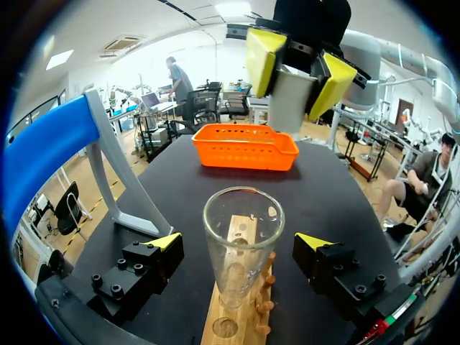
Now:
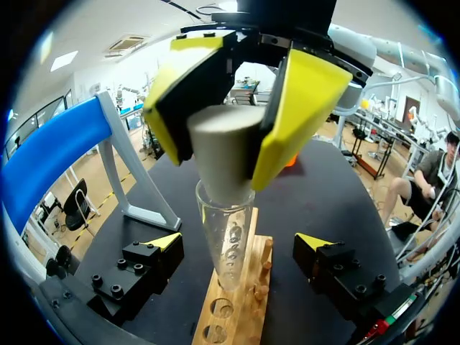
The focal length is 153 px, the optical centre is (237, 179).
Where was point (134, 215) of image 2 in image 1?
[124, 222]
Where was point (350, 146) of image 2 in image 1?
[343, 149]
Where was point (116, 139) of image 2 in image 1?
[103, 142]
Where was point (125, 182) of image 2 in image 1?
[114, 188]
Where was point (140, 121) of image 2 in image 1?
[133, 123]
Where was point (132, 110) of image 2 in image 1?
[125, 111]
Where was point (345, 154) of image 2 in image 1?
[339, 156]
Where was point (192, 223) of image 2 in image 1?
[186, 232]
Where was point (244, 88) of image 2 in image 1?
[237, 91]
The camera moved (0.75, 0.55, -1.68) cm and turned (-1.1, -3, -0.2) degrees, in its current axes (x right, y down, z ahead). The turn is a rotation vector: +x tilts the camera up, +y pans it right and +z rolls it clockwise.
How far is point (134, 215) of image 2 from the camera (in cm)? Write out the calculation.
Match in image 1: (124, 222)
Lens distortion: too large to triangulate
Estimated depth ~ 27.9 cm
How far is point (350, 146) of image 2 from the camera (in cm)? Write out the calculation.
Match in image 1: (343, 149)
Lens distortion: too large to triangulate
Estimated depth ~ 239.9 cm
